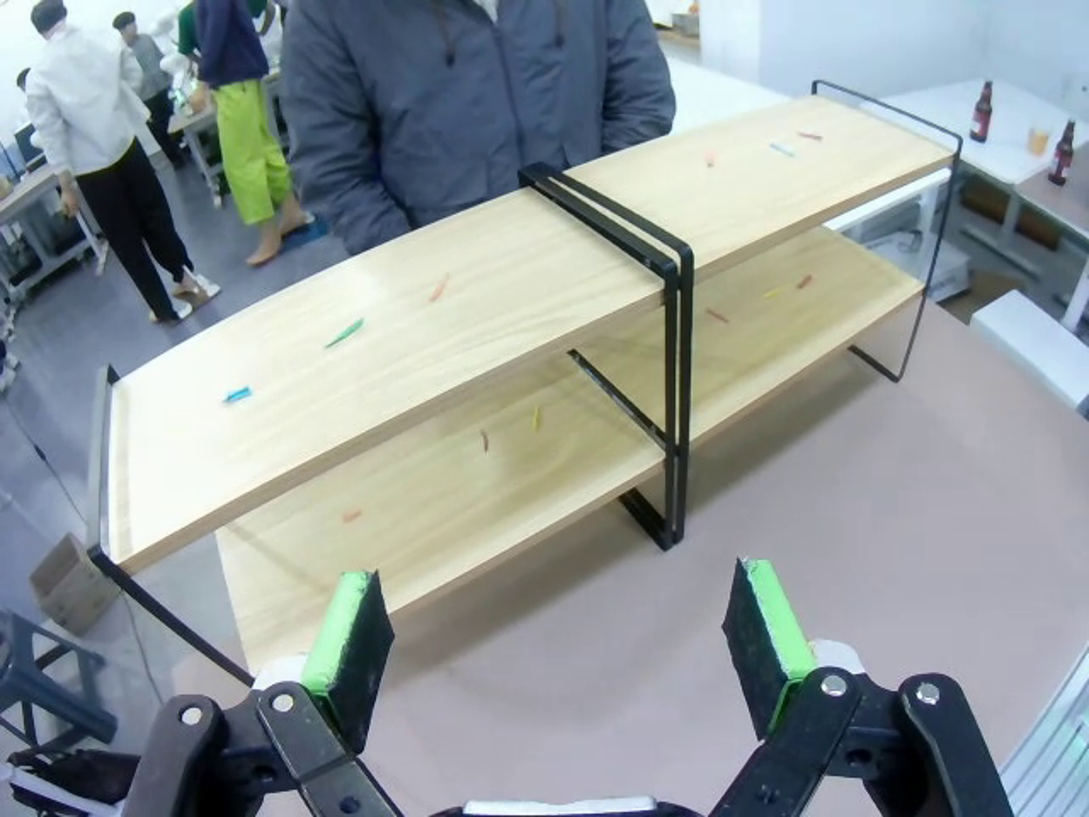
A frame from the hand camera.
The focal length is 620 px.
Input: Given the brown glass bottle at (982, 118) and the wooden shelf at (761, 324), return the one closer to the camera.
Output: The wooden shelf
